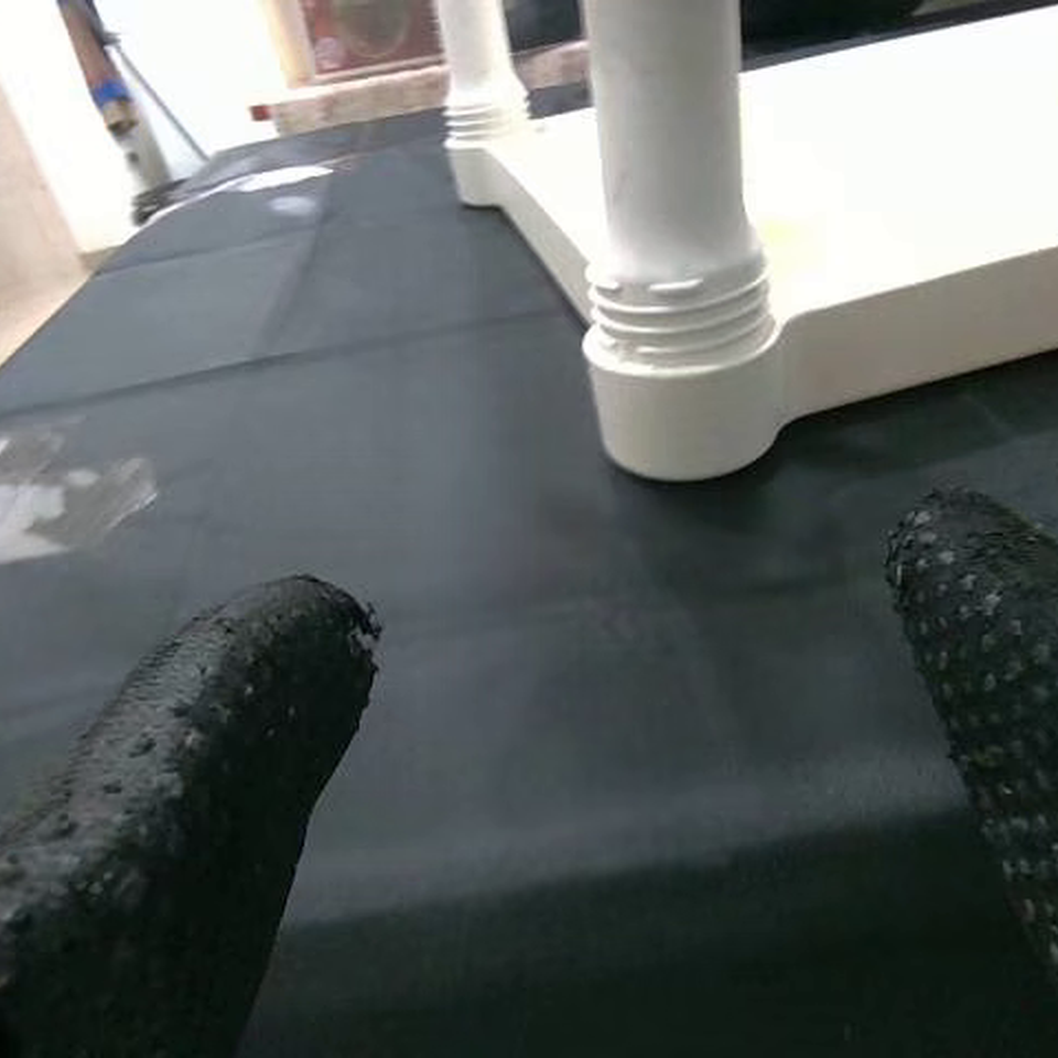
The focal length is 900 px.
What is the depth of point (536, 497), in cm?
25.4
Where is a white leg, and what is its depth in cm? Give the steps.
Pixel: (486, 109)
Edges: (445, 104), (526, 97)
Size in pixels = √((526 - 445)² + (104 - 97)²) = 81 px
True size ≈ 4.5 cm
Depth = focal length · true size / size in pixels = 900 · 4.5 / 81 = 50.0 cm
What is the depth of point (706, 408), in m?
0.23
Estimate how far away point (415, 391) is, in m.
0.33
